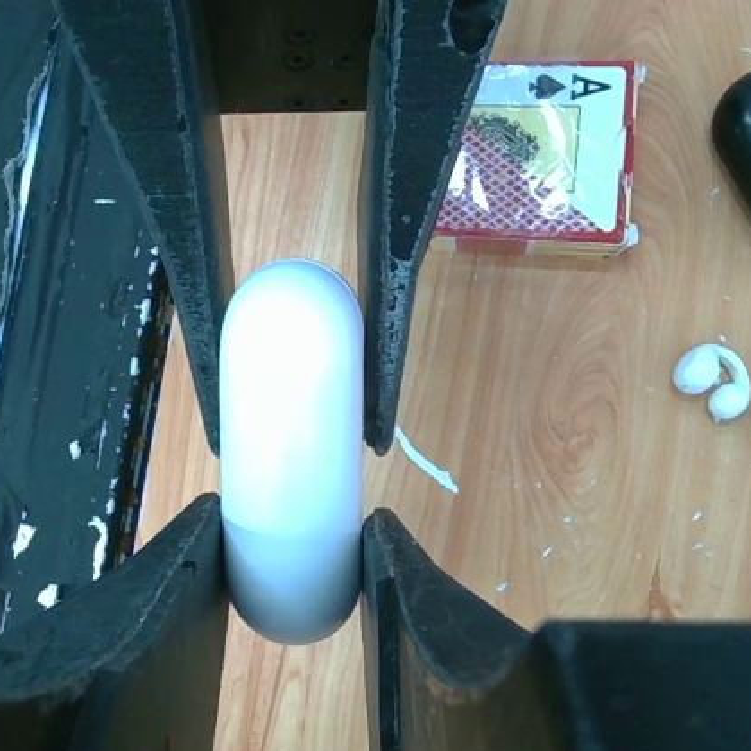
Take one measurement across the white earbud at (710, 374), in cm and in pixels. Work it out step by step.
True span ≈ 2.9 cm
Edge pixels: (685, 353), (747, 406)
Apparent span = sqrt((747 - 685)^2 + (406 - 353)^2) = 82 px
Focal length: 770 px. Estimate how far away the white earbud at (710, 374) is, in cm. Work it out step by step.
Distance from the camera = focal length * true span / apparent span = 770 * 2.9 / 82 = 27.2 cm
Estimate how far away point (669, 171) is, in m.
0.283
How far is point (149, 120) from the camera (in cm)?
11.8
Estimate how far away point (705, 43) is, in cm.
28.2
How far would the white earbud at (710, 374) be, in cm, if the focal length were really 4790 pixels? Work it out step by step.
Distance from the camera = focal length * true span / apparent span = 4790 * 2.9 / 82 = 169.4 cm
